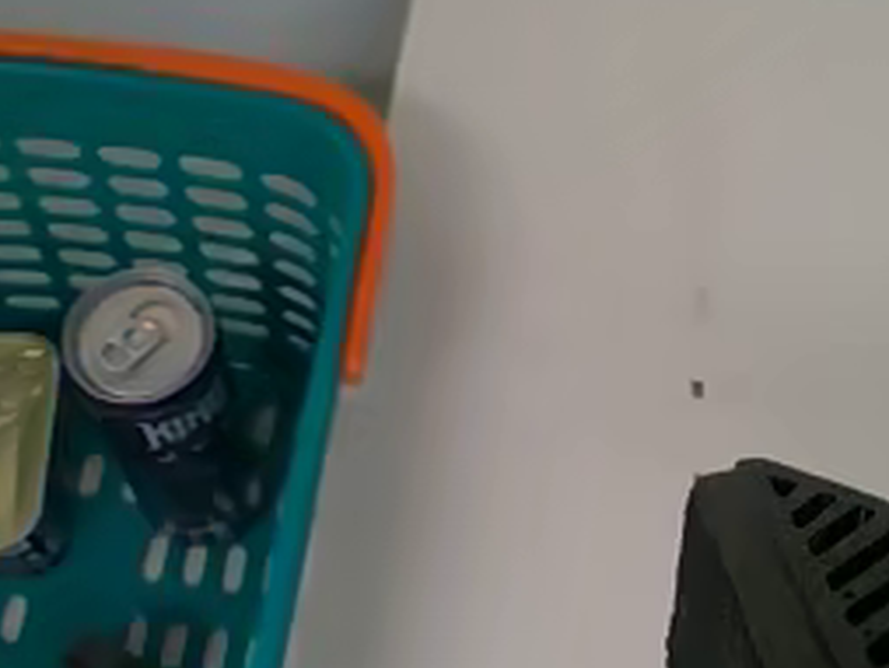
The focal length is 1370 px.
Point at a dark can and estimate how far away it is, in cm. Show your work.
Pixel: (145, 361)
Edges: (104, 424), (230, 382)
Size in pixels = sqrt((230 - 104)^2 + (424 - 382)^2) = 133 px
Real size: about 4.8 cm
Distance = focal length * real size / size in pixels = 1370 * 4.8 / 133 = 49.4 cm
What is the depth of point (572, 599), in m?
0.453
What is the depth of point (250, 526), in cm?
60.7
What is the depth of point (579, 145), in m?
0.531
